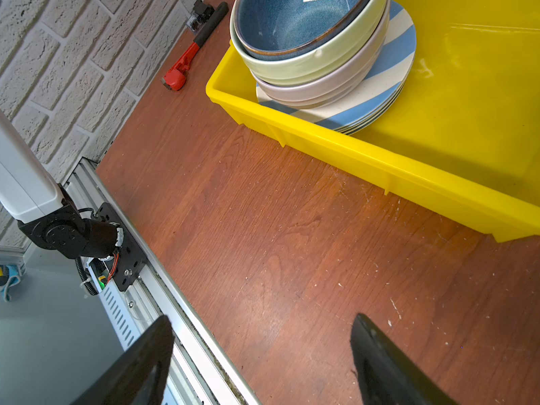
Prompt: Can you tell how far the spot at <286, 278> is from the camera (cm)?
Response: I'd say 29.8 centimeters.

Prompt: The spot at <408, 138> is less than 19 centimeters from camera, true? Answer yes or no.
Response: No.

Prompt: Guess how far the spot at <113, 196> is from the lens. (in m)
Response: I'd say 0.505 meters.

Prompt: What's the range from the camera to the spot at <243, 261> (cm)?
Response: 32.9 centimeters or so.

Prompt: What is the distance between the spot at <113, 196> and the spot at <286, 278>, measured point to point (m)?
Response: approx 0.443 meters

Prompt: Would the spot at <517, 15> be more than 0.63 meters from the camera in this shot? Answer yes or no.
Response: No.

